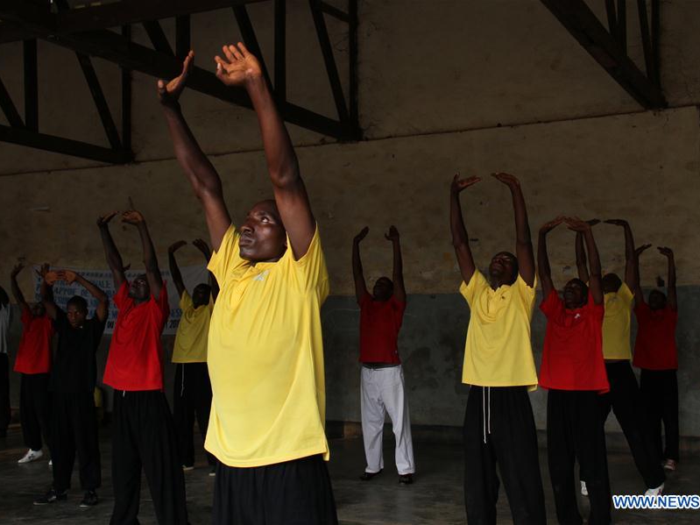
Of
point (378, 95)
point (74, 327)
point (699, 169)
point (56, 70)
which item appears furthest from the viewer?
point (56, 70)

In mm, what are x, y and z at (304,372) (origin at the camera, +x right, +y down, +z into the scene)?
(-138, 331, 2575)

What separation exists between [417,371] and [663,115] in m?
3.58

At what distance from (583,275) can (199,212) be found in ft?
17.1

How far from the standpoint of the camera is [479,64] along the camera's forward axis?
8903 millimetres

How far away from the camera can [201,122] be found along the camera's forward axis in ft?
34.0

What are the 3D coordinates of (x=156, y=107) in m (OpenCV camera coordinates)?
(-2.44, -1.95, 10.72)

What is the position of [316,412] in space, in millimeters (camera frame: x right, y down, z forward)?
(-100, 452, 2569)

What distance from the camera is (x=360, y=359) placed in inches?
294

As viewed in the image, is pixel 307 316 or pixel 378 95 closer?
pixel 307 316

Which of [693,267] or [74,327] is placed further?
[693,267]

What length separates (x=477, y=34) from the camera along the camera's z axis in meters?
8.91

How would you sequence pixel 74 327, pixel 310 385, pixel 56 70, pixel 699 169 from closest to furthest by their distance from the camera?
pixel 310 385
pixel 74 327
pixel 699 169
pixel 56 70

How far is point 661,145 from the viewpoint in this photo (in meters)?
8.11

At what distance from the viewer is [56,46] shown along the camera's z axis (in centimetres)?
1122

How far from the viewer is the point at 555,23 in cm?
855

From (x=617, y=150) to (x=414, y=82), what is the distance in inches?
89.9

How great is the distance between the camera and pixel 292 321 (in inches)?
101

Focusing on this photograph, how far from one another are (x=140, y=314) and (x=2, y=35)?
2.42 meters

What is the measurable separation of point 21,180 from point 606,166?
764 cm

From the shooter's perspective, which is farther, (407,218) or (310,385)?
(407,218)

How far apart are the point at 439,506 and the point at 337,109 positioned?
4.63 metres

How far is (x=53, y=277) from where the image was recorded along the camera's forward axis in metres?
5.99
